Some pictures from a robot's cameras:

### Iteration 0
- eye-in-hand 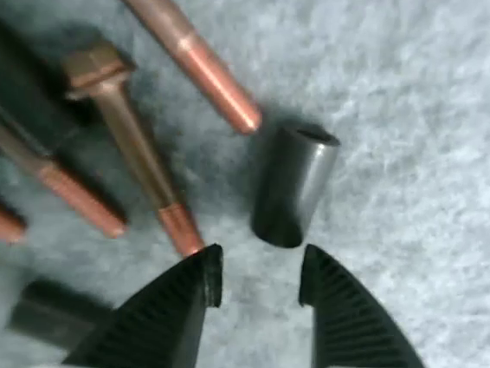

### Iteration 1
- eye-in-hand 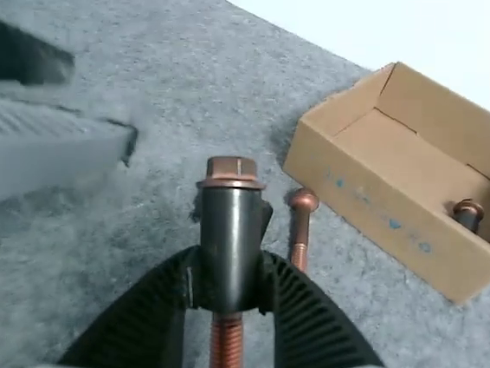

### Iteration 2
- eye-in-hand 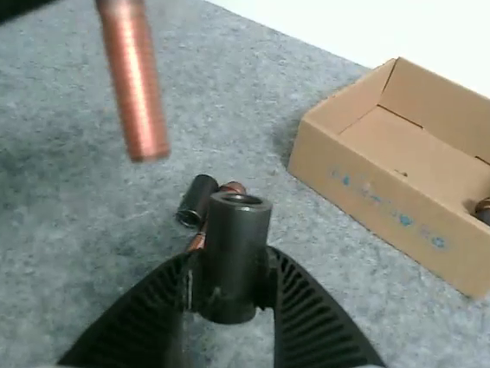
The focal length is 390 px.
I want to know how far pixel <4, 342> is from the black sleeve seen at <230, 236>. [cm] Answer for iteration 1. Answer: 14.6 centimetres
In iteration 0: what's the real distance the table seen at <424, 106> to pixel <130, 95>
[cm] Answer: 8.2 centimetres
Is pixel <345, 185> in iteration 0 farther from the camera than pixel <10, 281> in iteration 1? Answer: no
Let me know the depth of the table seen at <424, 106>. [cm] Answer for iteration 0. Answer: 10.8 centimetres
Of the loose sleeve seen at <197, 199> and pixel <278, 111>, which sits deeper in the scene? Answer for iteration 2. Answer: pixel <278, 111>
